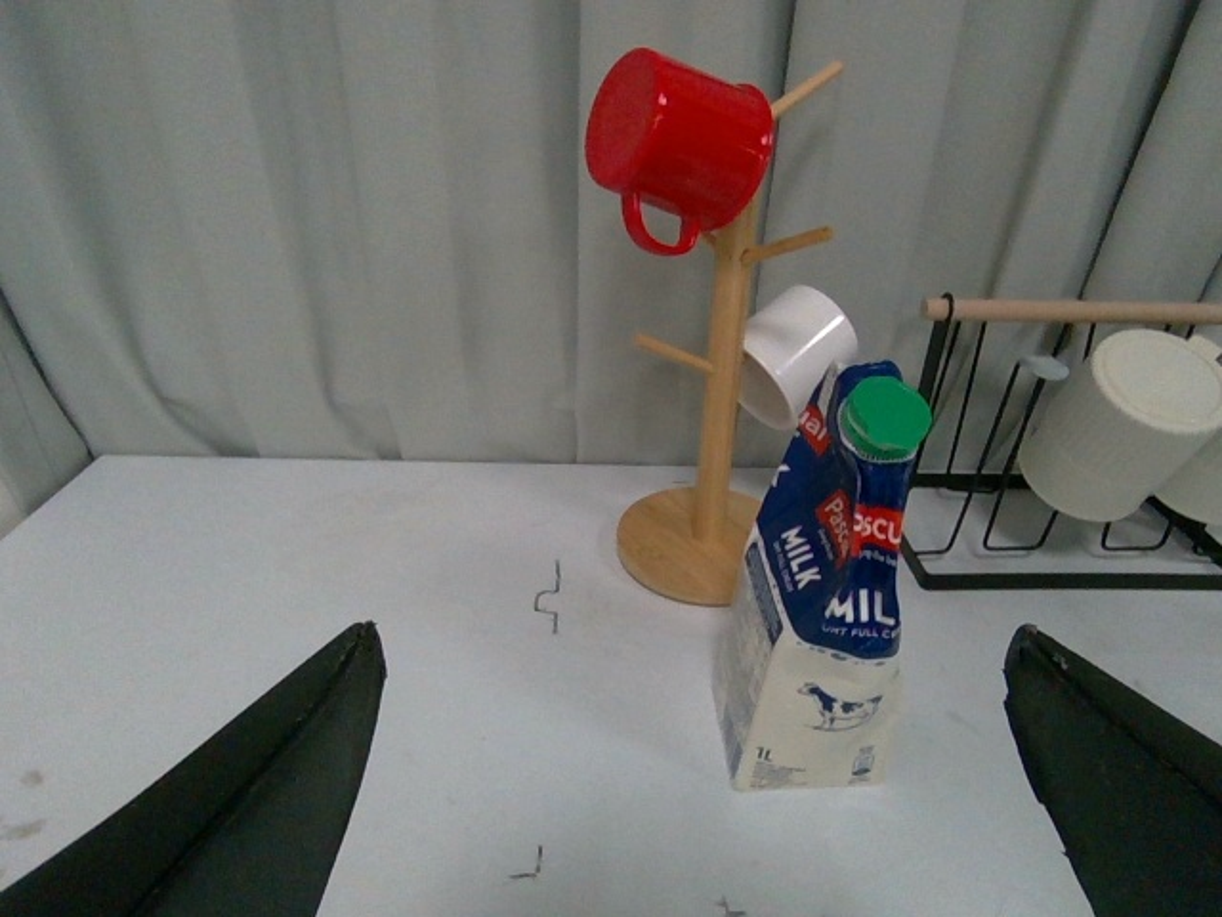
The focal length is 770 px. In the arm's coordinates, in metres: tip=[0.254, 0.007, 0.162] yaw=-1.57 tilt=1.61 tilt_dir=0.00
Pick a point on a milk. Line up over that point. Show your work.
Milk: at (821, 612)
Going straight down, the gripper lands: below the picture
Offset right in the picture ≈ 0.083 m
Offset up in the picture ≈ 0.167 m
Picture right, in the arm's axes = (cos(yaw), sin(yaw)) = (cos(-1.57), sin(-1.57)) = (0.001, -1.000)
Picture up, in the arm's axes = (-sin(yaw), cos(yaw)) = (1.000, 0.001)
Move = offset right × picture right + offset up × picture up = 0.083 × (0.001, -1.000) + 0.167 × (1.000, 0.001) = (0.167, -0.083) m
Target = tip + move = (0.254, 0.007) + (0.167, -0.083) = (0.421, -0.076) m
Distance to move = √(0.167² + (-0.083)²) = 0.186 m
Lined up already (within 0.02 m)? 0.186 ≥ 0.02, so no
